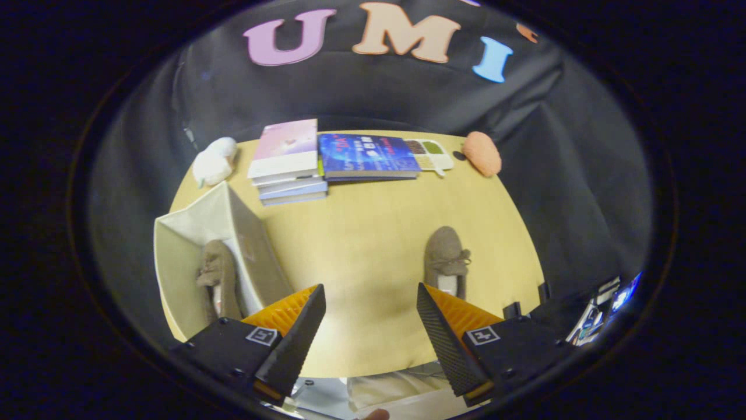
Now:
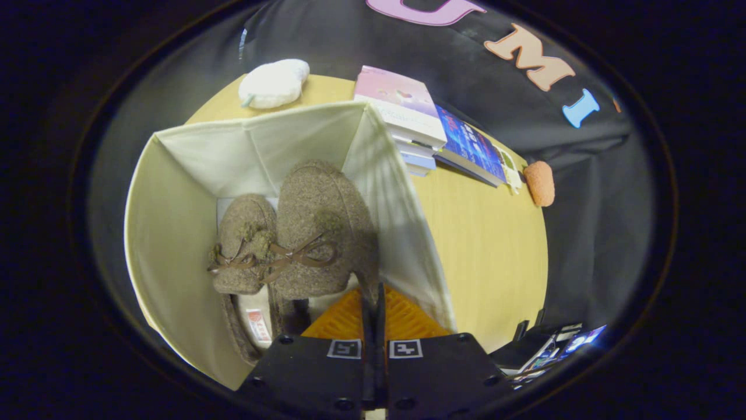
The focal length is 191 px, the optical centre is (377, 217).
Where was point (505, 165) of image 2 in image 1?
[425, 153]
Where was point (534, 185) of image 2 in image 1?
[473, 158]
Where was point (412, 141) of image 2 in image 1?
[296, 178]
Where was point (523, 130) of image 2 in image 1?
[449, 109]
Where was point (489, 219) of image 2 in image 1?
[407, 211]
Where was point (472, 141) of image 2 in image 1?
[366, 150]
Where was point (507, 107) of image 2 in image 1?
[417, 96]
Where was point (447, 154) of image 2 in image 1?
[333, 174]
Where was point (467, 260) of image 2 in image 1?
[380, 255]
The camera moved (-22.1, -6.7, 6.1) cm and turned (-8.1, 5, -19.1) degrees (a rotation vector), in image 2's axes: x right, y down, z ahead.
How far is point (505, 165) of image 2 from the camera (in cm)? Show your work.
Match in image 1: (425, 153)
Lens distortion: too large to triangulate
Depth by eye ≈ 50.2 cm
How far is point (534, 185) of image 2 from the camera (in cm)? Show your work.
Match in image 1: (473, 158)
Lens distortion: too large to triangulate
Depth by eye ≈ 52.5 cm
